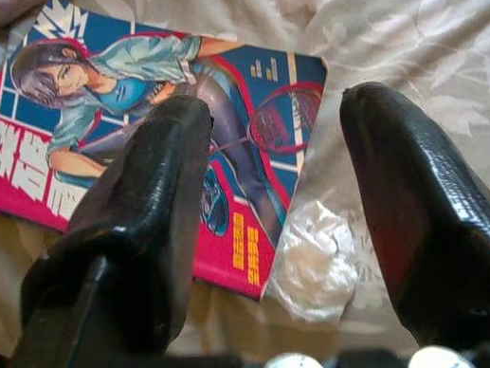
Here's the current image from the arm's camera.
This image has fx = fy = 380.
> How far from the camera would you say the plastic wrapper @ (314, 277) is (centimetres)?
21 centimetres
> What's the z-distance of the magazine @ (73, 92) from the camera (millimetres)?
242 millimetres
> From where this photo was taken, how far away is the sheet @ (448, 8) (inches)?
12 inches
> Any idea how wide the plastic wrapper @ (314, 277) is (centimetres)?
4 centimetres
